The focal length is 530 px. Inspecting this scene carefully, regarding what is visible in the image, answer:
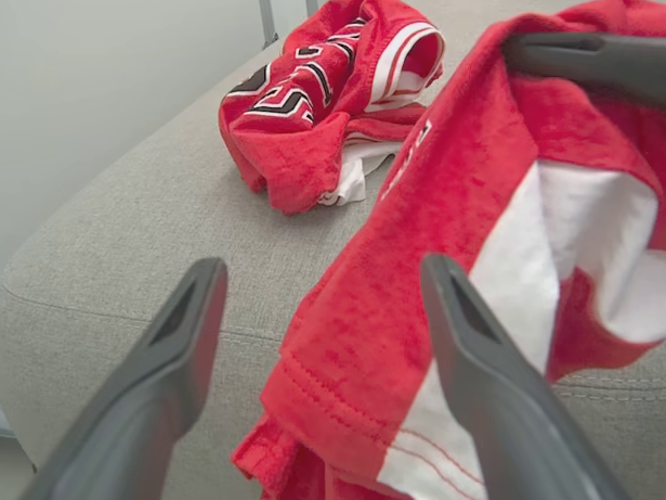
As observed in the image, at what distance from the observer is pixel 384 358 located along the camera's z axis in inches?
5.66

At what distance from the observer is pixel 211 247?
0.361 m

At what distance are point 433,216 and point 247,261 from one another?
8.38 inches

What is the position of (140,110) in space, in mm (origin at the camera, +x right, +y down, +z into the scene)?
(-350, -255, 951)

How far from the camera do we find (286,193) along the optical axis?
335 mm

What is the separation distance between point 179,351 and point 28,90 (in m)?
0.788

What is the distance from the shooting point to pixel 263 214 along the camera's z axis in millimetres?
375

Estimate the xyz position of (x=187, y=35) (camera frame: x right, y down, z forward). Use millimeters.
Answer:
(-297, -441, 1064)

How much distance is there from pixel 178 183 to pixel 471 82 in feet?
1.060

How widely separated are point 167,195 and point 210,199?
0.140ft

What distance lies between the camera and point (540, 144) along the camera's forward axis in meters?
0.148

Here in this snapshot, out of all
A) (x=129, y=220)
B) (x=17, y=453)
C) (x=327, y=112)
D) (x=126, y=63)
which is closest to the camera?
(x=327, y=112)

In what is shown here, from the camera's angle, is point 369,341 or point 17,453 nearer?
point 369,341

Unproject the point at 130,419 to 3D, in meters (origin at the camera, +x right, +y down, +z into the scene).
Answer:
(-0.028, 0.023, 0.072)

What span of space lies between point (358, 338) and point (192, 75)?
1.069m

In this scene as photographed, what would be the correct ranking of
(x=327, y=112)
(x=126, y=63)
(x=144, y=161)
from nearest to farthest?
(x=327, y=112) < (x=144, y=161) < (x=126, y=63)

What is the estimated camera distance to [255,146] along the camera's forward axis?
341 millimetres

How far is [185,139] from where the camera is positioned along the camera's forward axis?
0.506 m

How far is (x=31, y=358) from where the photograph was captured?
377mm

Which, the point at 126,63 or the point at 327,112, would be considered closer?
the point at 327,112

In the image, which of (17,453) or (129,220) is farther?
(17,453)

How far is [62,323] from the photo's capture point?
36.6 cm

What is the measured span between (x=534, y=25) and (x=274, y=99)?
0.217 meters
